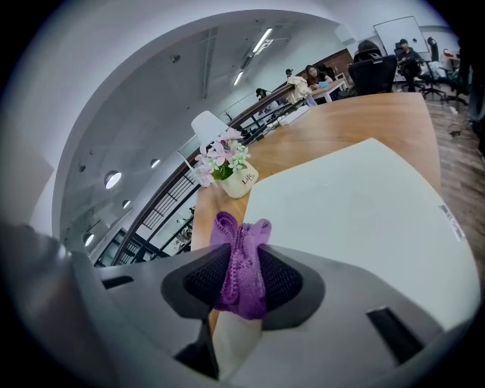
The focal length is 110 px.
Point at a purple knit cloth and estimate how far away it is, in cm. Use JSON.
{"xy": [243, 292], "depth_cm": 8.5}
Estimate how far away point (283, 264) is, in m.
0.072
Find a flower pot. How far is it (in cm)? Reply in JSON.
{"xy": [238, 185], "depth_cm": 34.7}
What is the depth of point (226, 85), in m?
4.360
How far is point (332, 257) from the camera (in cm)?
7.7
